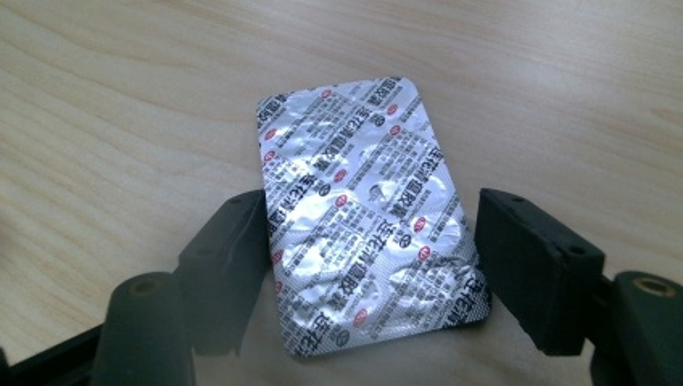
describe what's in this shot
A foil blister pack printed with dark characters and small red marks lies on a pale wood-grain surface between two black gripper fingers.
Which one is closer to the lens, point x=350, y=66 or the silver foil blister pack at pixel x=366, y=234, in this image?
Going with the silver foil blister pack at pixel x=366, y=234.
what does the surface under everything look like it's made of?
It looks like light wood or a wood-grain laminate.
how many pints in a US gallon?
8 pints
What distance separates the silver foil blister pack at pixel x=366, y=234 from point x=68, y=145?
Approximately 113 millimeters.
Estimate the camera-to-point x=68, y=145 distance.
The camera is 125 millimeters from point x=68, y=145.
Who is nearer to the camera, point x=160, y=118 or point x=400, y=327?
Point x=400, y=327 is closer to the camera.
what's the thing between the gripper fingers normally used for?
holding pills or capsules
